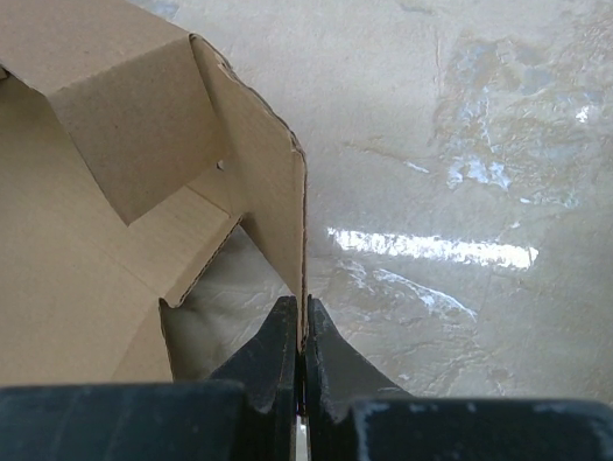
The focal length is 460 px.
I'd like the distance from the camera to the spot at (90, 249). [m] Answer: The spot at (90, 249) sits about 0.234 m away.
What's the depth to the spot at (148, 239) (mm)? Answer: The depth is 224 mm.
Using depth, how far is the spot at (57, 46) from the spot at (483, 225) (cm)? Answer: 18.6 cm or so.
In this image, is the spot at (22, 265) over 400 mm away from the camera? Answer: Nope.
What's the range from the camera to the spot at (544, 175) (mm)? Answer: It's 221 mm away.
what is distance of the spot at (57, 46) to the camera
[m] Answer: 0.131 m from the camera.
